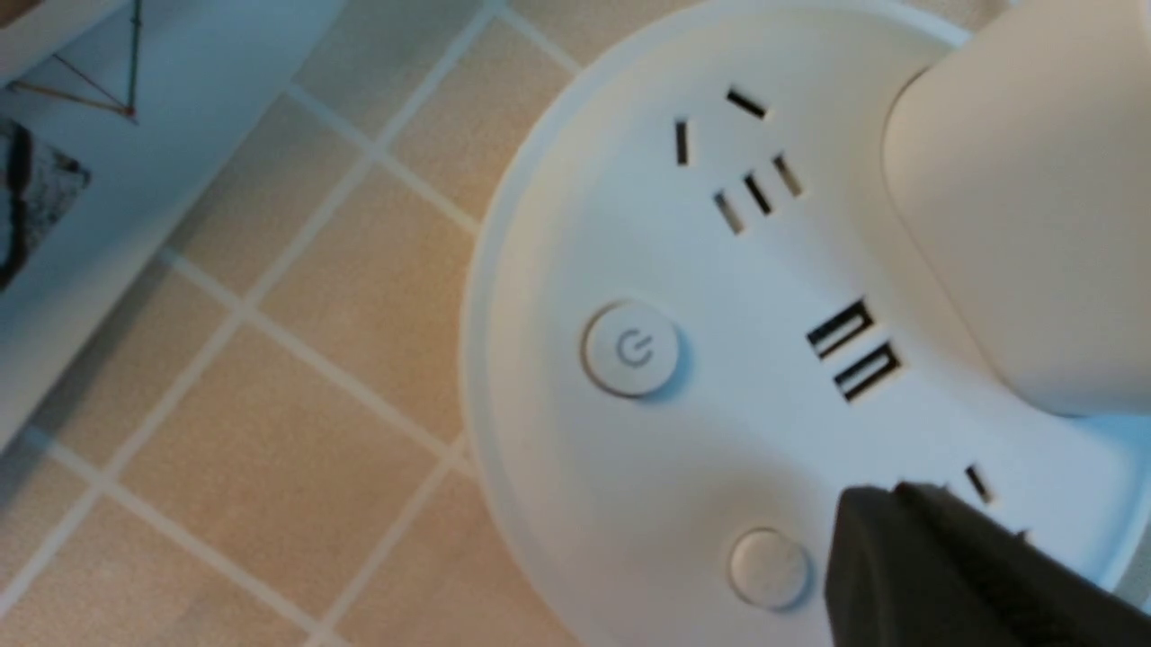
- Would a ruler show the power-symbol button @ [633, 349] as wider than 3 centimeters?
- no
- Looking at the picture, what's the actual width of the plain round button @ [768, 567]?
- Something like 1.5 centimeters.
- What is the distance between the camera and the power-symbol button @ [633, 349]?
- It's 12.9 centimeters away.
